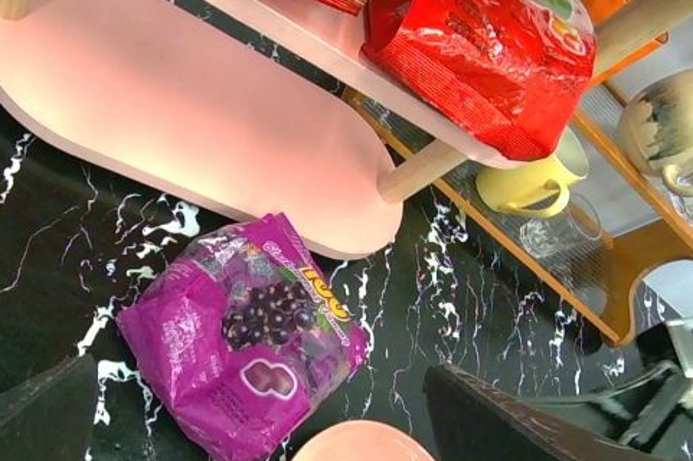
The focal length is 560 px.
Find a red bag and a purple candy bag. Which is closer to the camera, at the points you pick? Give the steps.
Red bag: at (480, 28), depth ≈ 28.0 cm
Purple candy bag: at (239, 337), depth ≈ 37.7 cm
Compare the depths: 28.0 < 37.7
Answer: red bag
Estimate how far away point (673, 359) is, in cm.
34.7
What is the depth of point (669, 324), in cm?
35.3
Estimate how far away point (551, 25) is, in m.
0.31
